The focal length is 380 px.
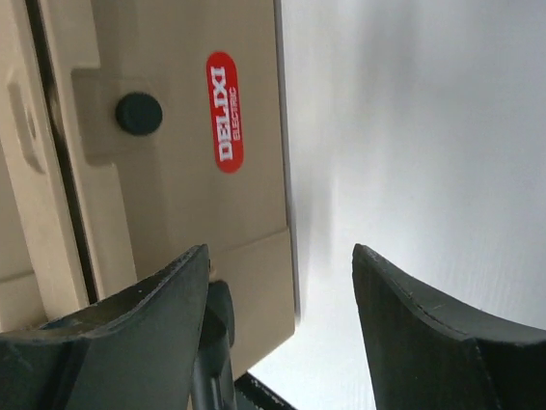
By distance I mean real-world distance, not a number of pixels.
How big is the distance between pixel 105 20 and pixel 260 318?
0.737 ft

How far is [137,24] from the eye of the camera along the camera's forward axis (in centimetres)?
20.2

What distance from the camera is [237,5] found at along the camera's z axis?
24.7 cm

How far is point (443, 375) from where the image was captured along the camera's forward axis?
63 mm

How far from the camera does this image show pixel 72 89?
0.161m

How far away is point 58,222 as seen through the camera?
16.8cm

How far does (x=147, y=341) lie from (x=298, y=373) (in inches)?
12.37

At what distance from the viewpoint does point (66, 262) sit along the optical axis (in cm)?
17.3

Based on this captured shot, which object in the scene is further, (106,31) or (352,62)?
(352,62)

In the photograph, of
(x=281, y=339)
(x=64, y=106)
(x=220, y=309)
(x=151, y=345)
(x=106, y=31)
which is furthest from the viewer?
(x=281, y=339)

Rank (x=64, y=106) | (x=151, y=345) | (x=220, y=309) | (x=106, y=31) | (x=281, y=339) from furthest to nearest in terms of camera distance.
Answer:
(x=281, y=339) > (x=220, y=309) > (x=106, y=31) > (x=64, y=106) > (x=151, y=345)

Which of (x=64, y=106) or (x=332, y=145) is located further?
(x=332, y=145)

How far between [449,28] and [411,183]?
0.087 meters

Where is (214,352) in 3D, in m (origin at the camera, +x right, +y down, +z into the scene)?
(-0.029, 0.074, 0.189)

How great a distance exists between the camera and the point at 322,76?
26.3cm

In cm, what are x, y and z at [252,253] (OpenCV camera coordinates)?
(-1.5, 3.6, 28.4)

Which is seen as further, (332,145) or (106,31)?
(332,145)

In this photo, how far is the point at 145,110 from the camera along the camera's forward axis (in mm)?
202

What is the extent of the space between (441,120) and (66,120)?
188 mm

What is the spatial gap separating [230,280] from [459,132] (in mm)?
175

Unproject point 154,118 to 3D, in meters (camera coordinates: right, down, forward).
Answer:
(-0.064, -0.047, 0.206)

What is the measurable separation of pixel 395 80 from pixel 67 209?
0.622 ft

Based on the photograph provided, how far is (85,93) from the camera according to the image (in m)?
0.183
